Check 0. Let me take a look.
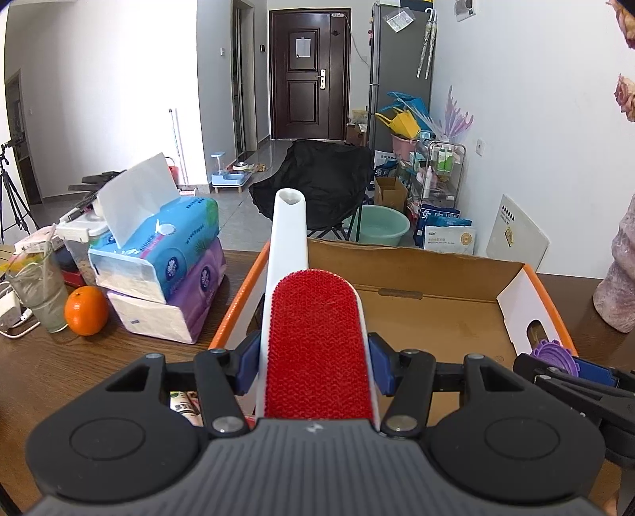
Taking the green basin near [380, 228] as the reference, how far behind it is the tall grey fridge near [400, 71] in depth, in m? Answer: 0.38
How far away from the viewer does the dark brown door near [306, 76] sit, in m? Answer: 3.76
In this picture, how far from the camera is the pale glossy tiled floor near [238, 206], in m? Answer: 2.36
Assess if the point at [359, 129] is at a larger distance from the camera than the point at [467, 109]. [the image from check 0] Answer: Yes
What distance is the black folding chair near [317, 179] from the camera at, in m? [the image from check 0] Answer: 1.55
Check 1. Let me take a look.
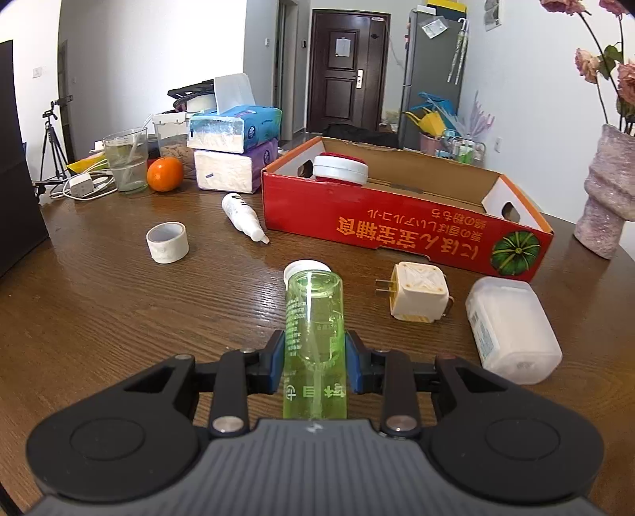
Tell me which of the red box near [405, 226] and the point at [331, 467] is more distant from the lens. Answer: red box near [405, 226]
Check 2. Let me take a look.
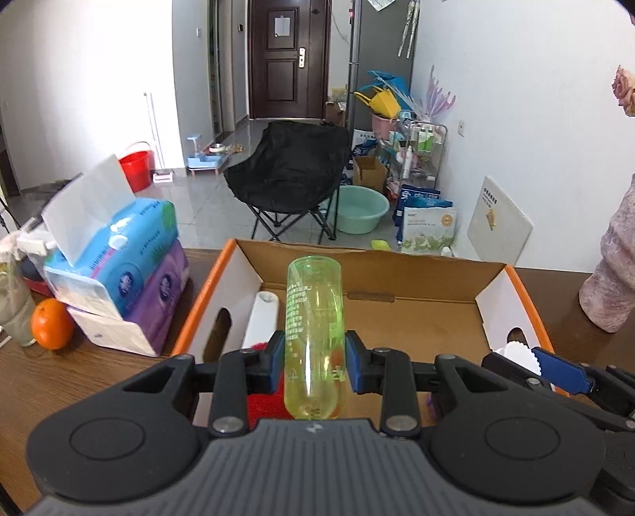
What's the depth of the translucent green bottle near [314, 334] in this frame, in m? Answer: 0.14
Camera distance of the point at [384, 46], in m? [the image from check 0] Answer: 2.10
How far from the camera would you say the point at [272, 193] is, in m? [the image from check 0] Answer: 1.44
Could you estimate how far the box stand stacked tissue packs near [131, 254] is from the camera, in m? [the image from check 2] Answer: 0.24
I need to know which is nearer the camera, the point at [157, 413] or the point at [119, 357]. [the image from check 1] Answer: point at [157, 413]
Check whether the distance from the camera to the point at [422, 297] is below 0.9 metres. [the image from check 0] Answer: Yes
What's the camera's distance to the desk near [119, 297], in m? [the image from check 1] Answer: 0.24
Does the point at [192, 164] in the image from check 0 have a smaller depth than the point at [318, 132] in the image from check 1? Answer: Yes
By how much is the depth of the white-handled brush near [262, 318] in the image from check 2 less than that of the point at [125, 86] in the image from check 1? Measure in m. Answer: 2.11
